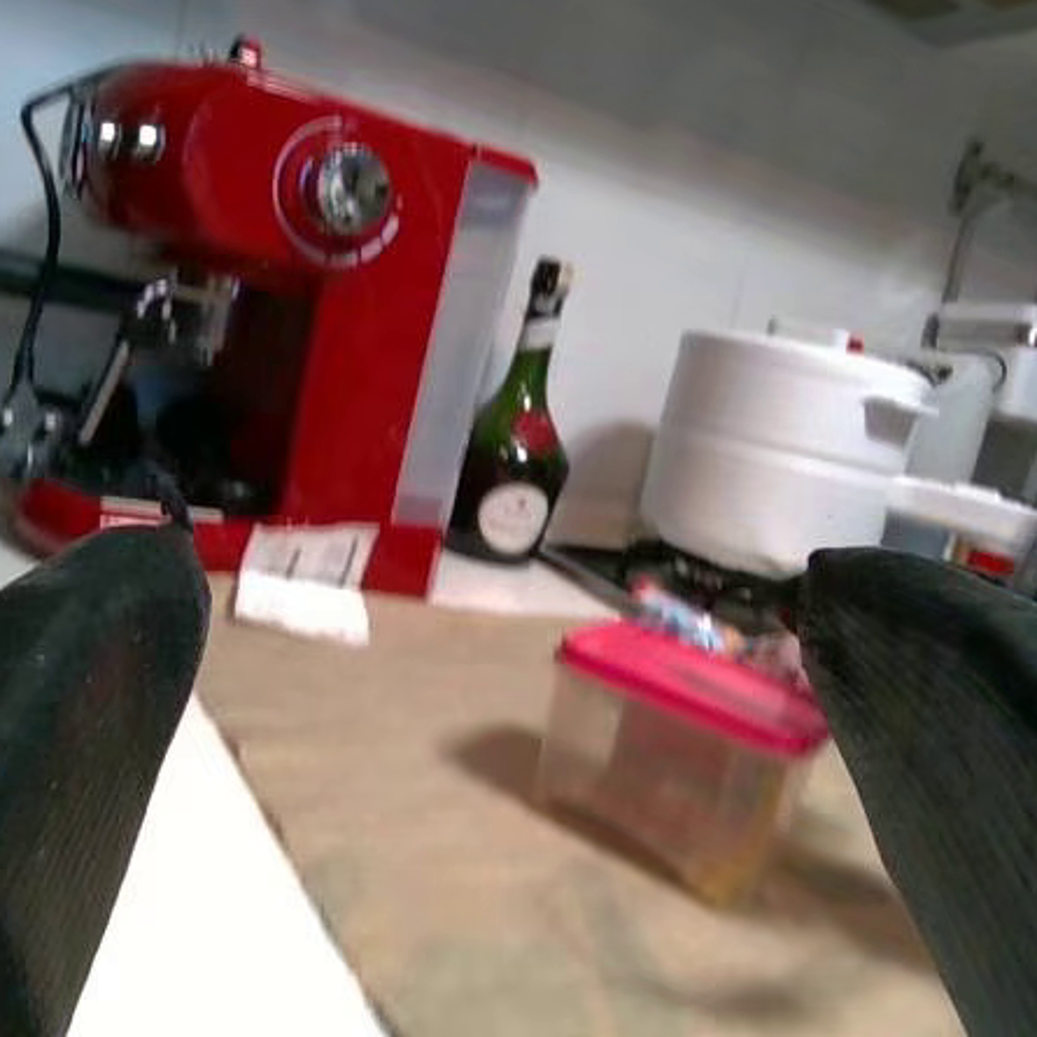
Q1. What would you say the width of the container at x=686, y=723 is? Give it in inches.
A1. 3.4 in.

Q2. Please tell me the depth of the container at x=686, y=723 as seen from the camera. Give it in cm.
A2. 31.0 cm.

